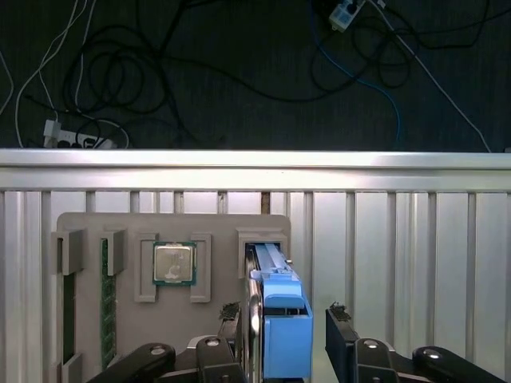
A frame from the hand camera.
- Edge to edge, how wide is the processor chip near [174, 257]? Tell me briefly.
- The width across the processor chip near [174, 257] works out to 3.5 centimeters.
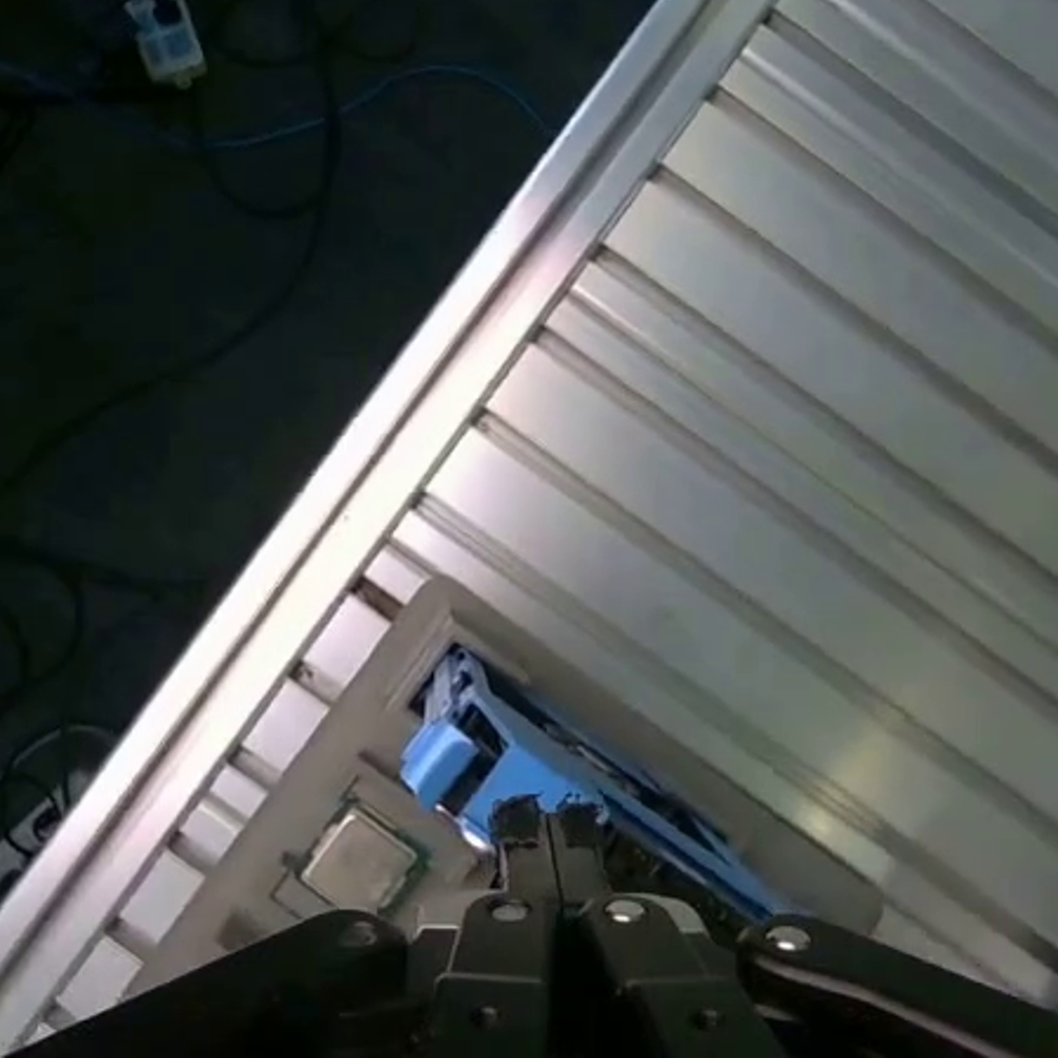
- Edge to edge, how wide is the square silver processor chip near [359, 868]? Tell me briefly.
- The width across the square silver processor chip near [359, 868] works out to 3.5 centimeters.
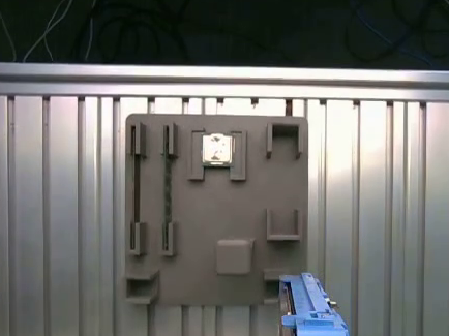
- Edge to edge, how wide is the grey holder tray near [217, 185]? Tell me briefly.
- The width across the grey holder tray near [217, 185] works out to 20.0 centimeters.
